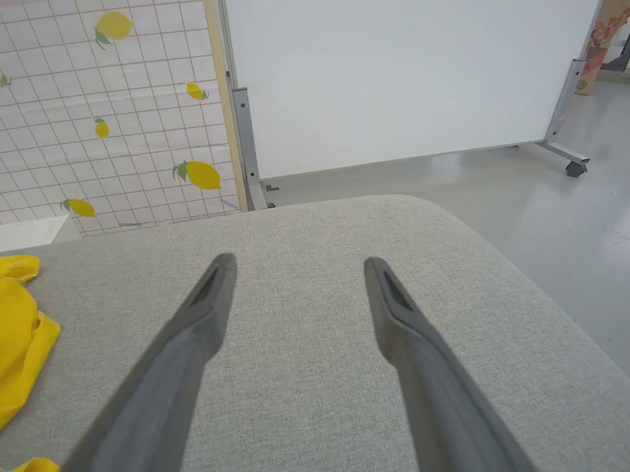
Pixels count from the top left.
Input: How far do you reckon the white board at (393,79) is from the surface at (109,238), in cm? Reply in plain English.
Output: The straight-line distance between the white board at (393,79) and the surface at (109,238) is 91.2 cm.
Input: How far back from the lens is the table at (296,406), in cm? Reply in plain English.
Output: The table at (296,406) appears at a camera distance of 20.7 cm.
Input: Could you estimate how far the lemon-patterned tiled panel at (32,130) is from the camera, in cm? Reply in plain English.
Output: From where the picture was taken, the lemon-patterned tiled panel at (32,130) is about 65.9 cm away.
Input: How long would a straight line from the lemon-patterned tiled panel at (32,130) to the grey floor at (623,196) be, in cm? Reply in plain English.
Output: As the crow flies, the lemon-patterned tiled panel at (32,130) to the grey floor at (623,196) is 166.1 cm.
Input: Camera distance of the grey floor at (623,196), in cm? Reply in plain English.
Output: From the lens, the grey floor at (623,196) is about 105.7 cm away.
Input: Need the farther of the white board at (393,79) and the surface at (493,177) from the camera. Reply in plain English.
Output: Of the white board at (393,79) and the surface at (493,177), the one with the larger depth is the surface at (493,177).
Input: 60 cm — is the surface at (98,255) closer than that to the camera? Return a boolean.
Output: true
